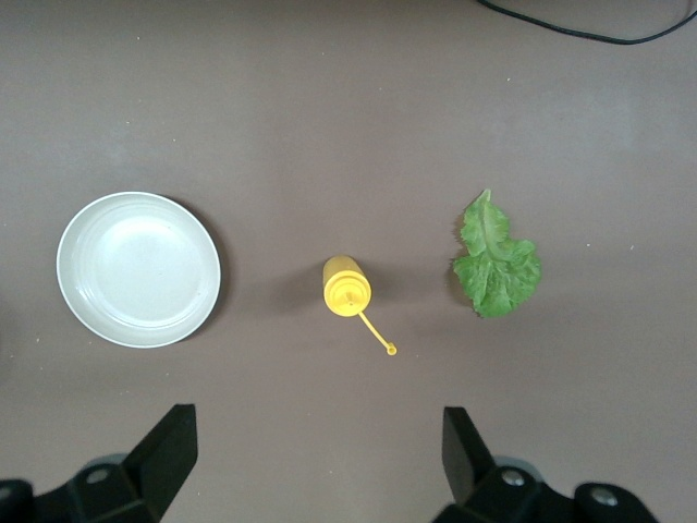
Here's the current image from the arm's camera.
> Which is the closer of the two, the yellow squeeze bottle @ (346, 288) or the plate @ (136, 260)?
the yellow squeeze bottle
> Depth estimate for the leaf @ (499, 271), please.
566 mm
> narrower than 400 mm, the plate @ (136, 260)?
yep
